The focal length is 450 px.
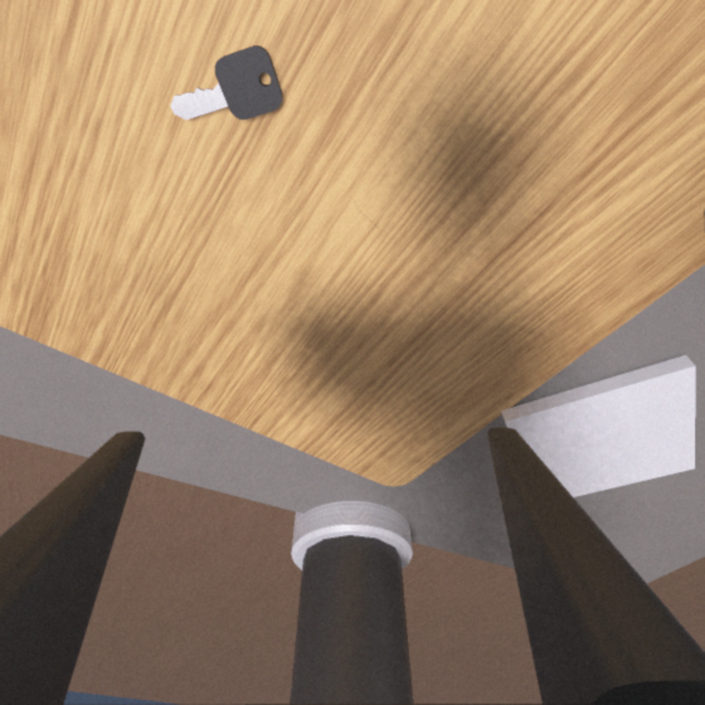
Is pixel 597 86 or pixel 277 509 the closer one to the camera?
pixel 597 86

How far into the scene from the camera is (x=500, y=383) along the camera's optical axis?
24.1cm

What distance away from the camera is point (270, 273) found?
198 millimetres

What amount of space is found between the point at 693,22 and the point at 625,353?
14.1cm

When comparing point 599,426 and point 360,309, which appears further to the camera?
point 599,426

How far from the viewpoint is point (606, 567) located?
0.204 feet

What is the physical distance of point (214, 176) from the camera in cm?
17.1

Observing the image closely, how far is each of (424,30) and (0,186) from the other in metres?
0.167

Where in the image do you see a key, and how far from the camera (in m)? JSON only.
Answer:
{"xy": [236, 87], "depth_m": 0.148}

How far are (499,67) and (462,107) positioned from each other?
0.016 metres

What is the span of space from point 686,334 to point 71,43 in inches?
11.13

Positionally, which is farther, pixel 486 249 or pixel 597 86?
pixel 486 249

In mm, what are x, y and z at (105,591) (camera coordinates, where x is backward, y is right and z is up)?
(-2162, -1200, -1158)

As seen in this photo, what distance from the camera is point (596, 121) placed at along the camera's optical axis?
15.8 cm

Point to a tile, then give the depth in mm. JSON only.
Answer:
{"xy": [614, 428], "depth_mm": 252}

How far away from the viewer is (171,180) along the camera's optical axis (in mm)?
172

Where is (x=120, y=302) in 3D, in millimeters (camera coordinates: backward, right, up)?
(-208, -108, 23)

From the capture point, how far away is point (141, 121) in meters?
0.158

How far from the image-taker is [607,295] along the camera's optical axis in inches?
8.07
